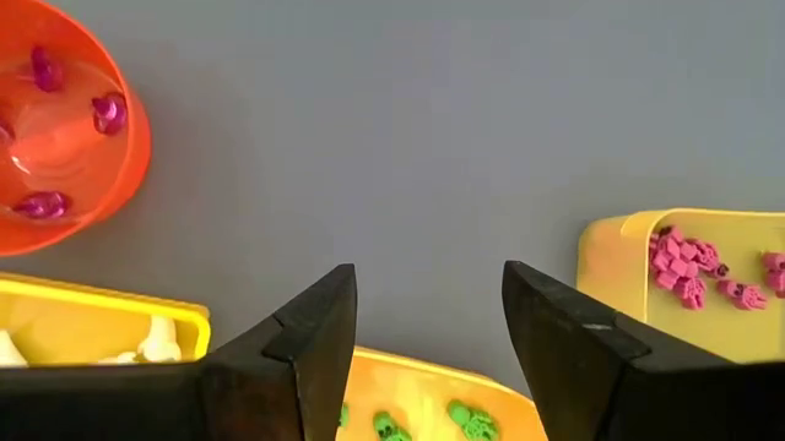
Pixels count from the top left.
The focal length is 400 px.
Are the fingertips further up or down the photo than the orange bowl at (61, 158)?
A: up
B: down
B: down
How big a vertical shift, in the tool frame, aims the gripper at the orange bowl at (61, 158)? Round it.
1 centimetre up
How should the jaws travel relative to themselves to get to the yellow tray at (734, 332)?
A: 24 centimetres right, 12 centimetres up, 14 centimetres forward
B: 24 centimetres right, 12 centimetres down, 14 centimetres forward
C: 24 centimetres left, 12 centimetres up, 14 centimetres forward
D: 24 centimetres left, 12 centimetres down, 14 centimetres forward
B: 24 centimetres right, 12 centimetres down, 14 centimetres forward
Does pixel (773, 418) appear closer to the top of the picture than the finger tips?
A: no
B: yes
A: no
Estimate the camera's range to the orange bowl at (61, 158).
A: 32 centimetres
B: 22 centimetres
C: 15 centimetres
B: 22 centimetres
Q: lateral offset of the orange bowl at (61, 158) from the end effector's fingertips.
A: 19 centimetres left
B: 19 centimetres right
A: 19 centimetres left
